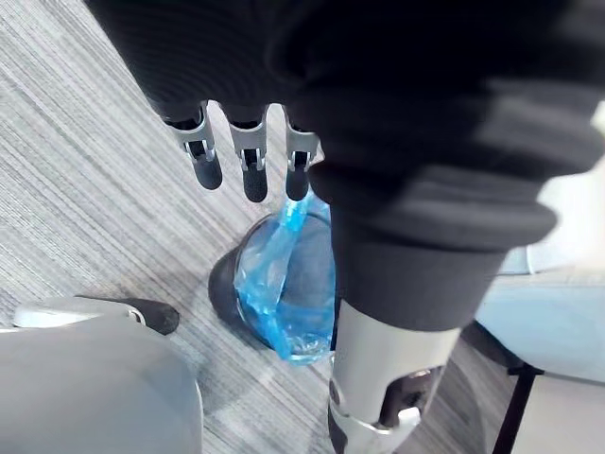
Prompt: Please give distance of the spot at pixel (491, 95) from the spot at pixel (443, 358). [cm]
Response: 6.7 cm

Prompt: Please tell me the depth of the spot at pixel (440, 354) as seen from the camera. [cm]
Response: 7.6 cm

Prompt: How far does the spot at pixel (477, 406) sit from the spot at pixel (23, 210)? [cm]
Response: 126.2 cm

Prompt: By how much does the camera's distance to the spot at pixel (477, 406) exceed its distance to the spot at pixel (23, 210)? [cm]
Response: 45.2 cm

